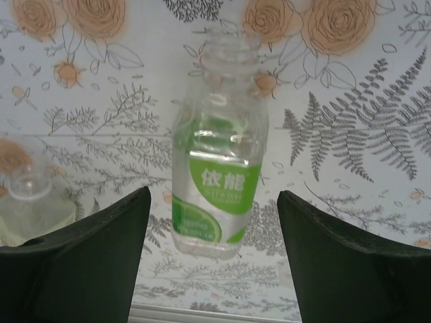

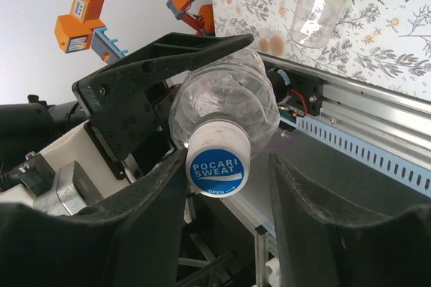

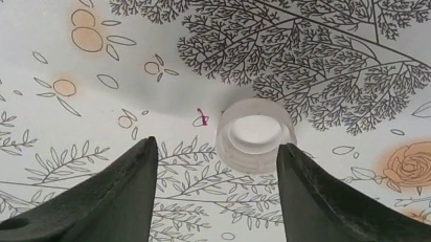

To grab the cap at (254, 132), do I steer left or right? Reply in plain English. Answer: Pretty sure it's right.
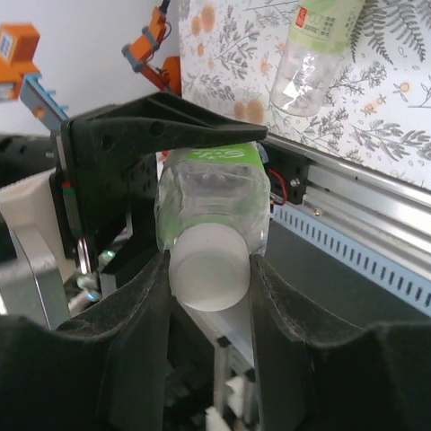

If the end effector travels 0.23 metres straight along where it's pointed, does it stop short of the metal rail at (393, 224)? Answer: nope
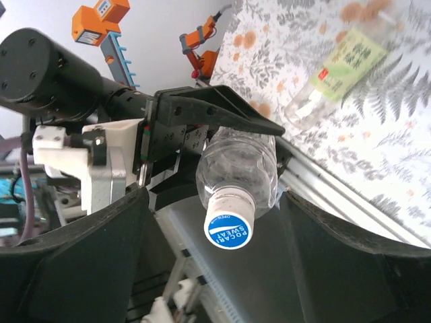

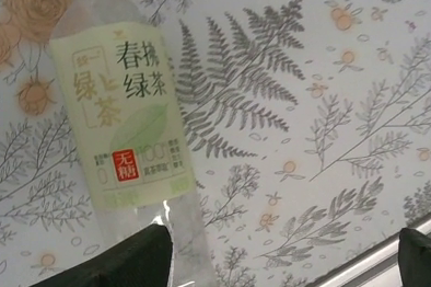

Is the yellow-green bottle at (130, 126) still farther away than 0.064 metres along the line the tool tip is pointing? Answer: yep
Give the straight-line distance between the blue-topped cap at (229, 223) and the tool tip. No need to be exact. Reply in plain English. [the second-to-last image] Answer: Approximately 0.02 metres.
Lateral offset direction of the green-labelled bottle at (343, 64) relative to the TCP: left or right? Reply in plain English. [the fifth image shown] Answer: I'm going with right.
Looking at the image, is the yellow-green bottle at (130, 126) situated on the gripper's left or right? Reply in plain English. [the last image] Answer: Left, no doubt.
